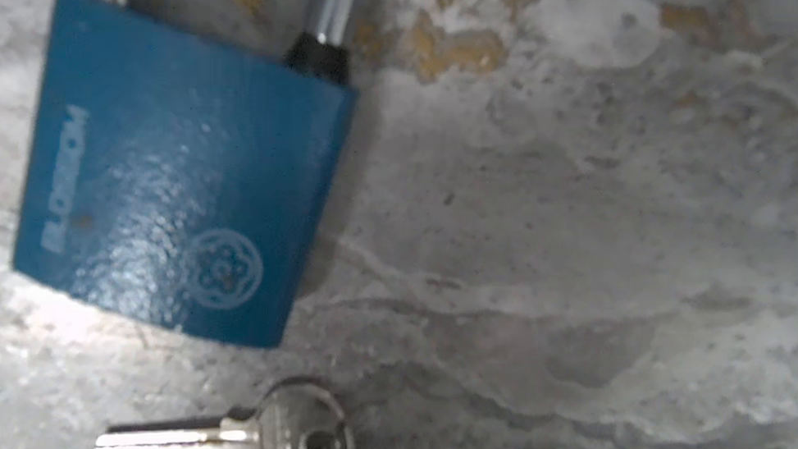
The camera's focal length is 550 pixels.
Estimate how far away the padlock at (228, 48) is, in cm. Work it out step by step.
Real span ≈ 3.4 cm
Edge pixels: (55, 5), (346, 78)
Apparent span = √((346 − 55)² + (78 − 5)²) = 300 px
Distance from the camera = focal length × real span ÷ apparent span = 550 × 3.4 ÷ 300 = 6.2 cm
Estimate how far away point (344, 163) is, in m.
0.079
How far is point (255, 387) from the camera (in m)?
0.089
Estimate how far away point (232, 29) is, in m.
0.074
